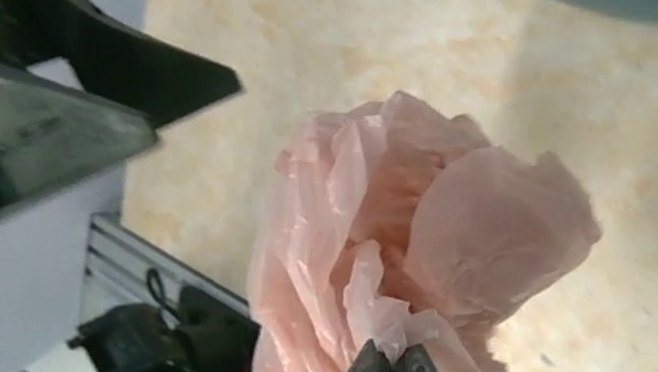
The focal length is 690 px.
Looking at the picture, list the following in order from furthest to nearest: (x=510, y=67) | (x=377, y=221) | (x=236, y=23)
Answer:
(x=236, y=23) > (x=510, y=67) > (x=377, y=221)

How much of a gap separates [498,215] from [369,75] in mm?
409

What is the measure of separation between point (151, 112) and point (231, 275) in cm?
35.3

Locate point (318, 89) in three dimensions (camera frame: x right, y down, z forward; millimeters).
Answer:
(-7, -81, 604)

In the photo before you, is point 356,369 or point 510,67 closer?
point 356,369

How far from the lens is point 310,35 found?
2.002ft

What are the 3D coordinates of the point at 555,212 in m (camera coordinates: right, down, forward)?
(0.056, 0.006, 0.164)

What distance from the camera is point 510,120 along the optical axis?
1.537 ft

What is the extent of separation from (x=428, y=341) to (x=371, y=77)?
434 millimetres

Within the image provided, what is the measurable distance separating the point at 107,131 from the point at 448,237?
0.15 m

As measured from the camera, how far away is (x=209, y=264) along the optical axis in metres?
0.72

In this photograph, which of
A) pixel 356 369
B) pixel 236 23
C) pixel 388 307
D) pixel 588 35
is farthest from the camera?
pixel 236 23

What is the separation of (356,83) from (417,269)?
42.4cm

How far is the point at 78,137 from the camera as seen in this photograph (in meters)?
0.27

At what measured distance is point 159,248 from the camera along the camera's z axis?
78.2 centimetres

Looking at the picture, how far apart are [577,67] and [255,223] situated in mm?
344

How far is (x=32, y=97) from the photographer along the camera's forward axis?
10.40 inches

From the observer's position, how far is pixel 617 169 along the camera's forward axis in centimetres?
41.3

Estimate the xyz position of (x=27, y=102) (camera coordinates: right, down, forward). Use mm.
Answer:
(-107, -29, 265)

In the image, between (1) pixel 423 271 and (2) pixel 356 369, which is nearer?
(2) pixel 356 369

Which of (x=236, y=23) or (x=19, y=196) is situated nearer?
(x=19, y=196)

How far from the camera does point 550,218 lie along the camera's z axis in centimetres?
16.4

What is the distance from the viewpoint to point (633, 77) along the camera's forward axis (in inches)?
16.02
